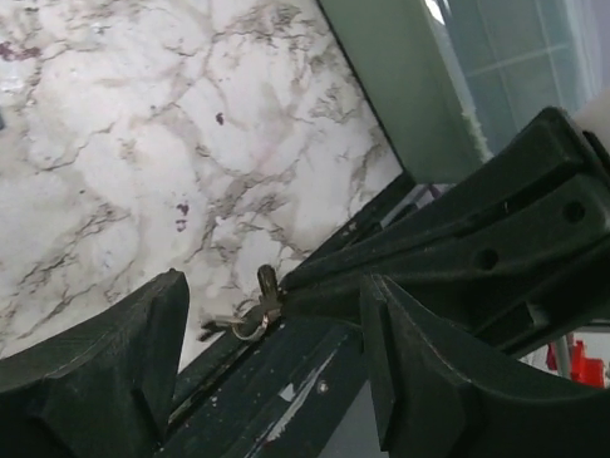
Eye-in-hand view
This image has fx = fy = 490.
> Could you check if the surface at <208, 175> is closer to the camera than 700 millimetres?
Yes
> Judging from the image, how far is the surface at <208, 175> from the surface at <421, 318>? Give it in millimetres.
About 270 millimetres
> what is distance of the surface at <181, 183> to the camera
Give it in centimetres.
About 33.1 centimetres
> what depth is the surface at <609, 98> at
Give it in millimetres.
About 183 millimetres
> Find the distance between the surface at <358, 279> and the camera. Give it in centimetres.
About 19.4 centimetres
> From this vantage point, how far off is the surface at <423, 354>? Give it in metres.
About 0.088 metres
